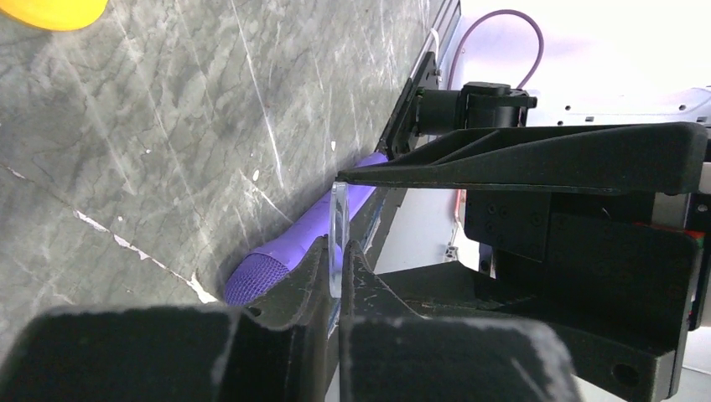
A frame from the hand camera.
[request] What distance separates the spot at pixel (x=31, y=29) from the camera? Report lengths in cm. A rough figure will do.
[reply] 14 centimetres
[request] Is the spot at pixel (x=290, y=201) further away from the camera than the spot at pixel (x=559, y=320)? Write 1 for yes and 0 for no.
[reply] 1
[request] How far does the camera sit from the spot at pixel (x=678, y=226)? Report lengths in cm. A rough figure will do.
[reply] 12 centimetres
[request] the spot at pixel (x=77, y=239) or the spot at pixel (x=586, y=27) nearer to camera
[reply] the spot at pixel (x=77, y=239)
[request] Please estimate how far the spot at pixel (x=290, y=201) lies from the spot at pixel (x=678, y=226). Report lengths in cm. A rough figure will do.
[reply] 24 centimetres
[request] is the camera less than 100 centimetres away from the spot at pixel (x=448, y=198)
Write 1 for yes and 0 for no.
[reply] 1
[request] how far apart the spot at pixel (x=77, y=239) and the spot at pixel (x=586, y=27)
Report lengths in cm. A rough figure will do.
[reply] 74 centimetres
